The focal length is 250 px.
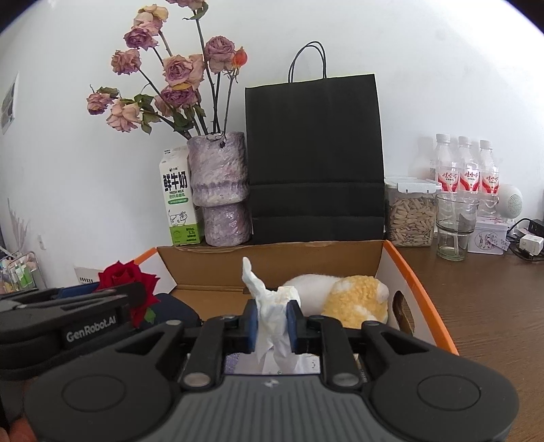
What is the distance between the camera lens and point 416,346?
0.223ft

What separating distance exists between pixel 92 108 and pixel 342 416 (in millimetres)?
646

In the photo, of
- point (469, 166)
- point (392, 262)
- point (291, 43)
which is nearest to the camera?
point (392, 262)

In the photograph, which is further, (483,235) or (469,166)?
(469,166)

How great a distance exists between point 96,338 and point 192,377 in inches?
3.20

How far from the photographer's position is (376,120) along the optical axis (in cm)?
36.1

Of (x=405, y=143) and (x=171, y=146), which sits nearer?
(x=405, y=143)

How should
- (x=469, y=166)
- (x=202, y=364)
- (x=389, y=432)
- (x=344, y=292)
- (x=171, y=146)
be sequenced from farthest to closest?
(x=171, y=146) > (x=469, y=166) > (x=344, y=292) > (x=202, y=364) > (x=389, y=432)

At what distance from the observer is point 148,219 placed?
707mm

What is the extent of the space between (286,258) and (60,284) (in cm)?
144.2

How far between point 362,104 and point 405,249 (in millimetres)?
275

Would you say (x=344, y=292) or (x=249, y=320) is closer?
(x=249, y=320)

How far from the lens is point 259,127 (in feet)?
1.432

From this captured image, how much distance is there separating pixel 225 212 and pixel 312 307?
0.332 meters

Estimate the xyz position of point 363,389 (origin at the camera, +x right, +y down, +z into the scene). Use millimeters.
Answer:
(23, 36, 53)

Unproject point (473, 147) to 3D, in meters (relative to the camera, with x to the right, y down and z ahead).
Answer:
(0.446, -0.219, 0.396)

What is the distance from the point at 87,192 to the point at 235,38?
2.423ft

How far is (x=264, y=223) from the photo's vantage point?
0.489 m

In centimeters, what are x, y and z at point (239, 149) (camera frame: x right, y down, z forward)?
(-6.7, -19.5, 48.1)

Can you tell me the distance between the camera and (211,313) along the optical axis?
0.994 feet

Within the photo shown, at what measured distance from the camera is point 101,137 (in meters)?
0.650

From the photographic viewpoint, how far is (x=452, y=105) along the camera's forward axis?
0.392 metres

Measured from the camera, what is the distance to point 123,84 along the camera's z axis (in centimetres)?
56.3
